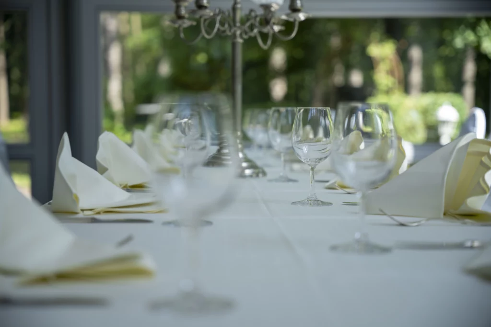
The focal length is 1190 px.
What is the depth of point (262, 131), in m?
3.064
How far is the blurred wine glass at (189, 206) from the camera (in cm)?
121.8
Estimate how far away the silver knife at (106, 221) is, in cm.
157.3
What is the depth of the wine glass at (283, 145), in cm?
211.3
